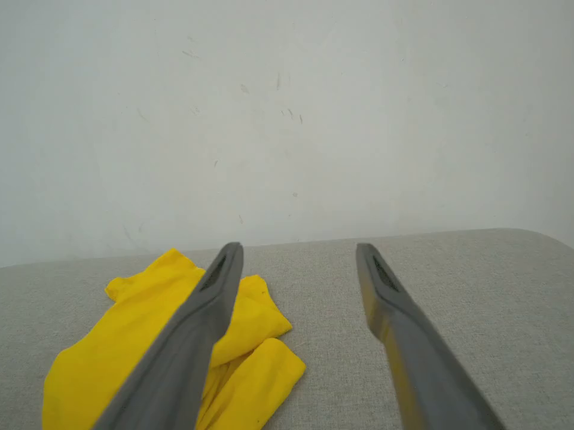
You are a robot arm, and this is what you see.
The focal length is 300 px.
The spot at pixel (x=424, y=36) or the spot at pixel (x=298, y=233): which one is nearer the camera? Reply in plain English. Of the spot at pixel (x=424, y=36) and the spot at pixel (x=298, y=233), the one in front from the camera's view is the spot at pixel (x=424, y=36).
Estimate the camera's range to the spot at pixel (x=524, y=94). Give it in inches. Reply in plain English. The spot at pixel (x=524, y=94) lies at roughly 20.4 inches from the camera.
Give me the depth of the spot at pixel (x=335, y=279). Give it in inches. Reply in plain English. The distance between the lens and the spot at pixel (x=335, y=279) is 15.1 inches.
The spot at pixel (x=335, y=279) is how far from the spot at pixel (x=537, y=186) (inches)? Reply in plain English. In the real scene, the spot at pixel (x=537, y=186) and the spot at pixel (x=335, y=279) are separated by 21.3 inches, point to point.
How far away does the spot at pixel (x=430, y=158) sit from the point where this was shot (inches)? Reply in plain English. The spot at pixel (x=430, y=158) is at a depth of 22.8 inches.
